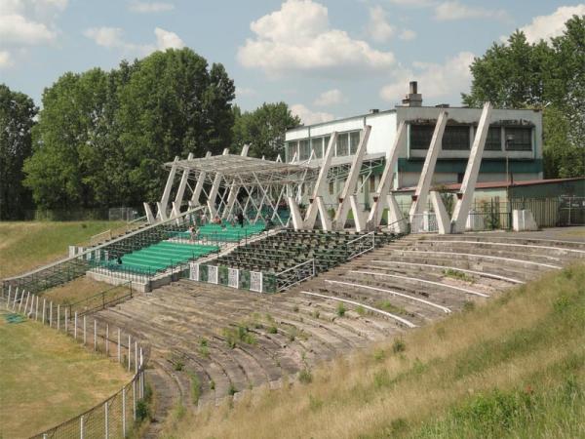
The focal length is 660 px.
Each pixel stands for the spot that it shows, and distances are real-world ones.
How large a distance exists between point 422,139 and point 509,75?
32.6 meters

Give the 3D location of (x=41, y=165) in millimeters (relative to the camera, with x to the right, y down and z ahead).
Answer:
(-26436, -5698, 69438)

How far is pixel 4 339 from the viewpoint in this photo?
28.7 meters

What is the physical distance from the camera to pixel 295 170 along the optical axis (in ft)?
134

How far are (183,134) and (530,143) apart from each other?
1275 inches

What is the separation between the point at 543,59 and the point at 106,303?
52.1m

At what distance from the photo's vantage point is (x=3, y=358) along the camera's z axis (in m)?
25.0

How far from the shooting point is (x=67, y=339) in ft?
92.1

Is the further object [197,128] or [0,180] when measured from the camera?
[0,180]

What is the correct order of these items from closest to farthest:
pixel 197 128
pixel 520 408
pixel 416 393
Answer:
pixel 520 408
pixel 416 393
pixel 197 128

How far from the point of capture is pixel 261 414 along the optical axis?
13055 mm

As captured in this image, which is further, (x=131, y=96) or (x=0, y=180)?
(x=0, y=180)

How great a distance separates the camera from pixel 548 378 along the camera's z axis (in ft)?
28.7

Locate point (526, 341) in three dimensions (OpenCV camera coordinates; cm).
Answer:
(403, 210, 1132)

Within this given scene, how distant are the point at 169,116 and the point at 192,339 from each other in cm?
4297

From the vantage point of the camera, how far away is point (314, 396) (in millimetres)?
13094

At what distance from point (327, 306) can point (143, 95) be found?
47495mm

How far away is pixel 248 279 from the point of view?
96.0 feet

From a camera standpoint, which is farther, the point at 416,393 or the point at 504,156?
the point at 504,156

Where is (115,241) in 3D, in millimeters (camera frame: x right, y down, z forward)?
(-12822, 1590, 47781)

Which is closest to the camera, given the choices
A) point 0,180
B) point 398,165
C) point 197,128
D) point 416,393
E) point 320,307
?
point 416,393

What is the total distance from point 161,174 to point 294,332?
45.2 m

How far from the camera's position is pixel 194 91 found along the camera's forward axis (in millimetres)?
65875
